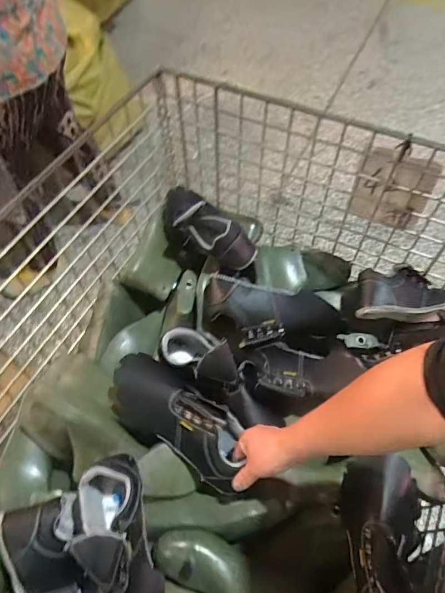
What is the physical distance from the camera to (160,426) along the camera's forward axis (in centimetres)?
74.0

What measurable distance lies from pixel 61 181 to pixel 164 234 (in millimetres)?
555

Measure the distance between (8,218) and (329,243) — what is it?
1039mm

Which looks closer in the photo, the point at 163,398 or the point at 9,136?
the point at 163,398

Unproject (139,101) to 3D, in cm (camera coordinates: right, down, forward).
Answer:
(-16.2, -37.9, 81.0)

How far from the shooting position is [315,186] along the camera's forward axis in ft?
2.808

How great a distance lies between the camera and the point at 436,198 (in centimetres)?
73.6

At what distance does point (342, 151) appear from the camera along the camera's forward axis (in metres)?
0.757

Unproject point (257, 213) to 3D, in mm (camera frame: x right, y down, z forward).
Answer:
(84, -197, 990)

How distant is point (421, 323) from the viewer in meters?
0.859

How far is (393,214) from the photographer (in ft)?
2.673

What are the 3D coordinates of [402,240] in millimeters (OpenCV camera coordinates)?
(367, -115, 850)

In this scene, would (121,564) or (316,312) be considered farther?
(316,312)

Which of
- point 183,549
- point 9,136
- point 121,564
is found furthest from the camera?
point 9,136

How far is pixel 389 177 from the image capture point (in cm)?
76.0

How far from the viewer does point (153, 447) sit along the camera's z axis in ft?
2.357

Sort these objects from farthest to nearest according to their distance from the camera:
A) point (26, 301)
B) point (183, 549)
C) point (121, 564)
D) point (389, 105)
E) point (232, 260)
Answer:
point (389, 105) → point (26, 301) → point (232, 260) → point (183, 549) → point (121, 564)

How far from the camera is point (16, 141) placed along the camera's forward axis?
118.6cm

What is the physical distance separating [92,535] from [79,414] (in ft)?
0.586

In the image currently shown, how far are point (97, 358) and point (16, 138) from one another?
73.2 cm

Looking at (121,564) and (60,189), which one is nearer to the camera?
(121,564)

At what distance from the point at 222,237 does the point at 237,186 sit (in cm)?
18.2

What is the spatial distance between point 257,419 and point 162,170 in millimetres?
616
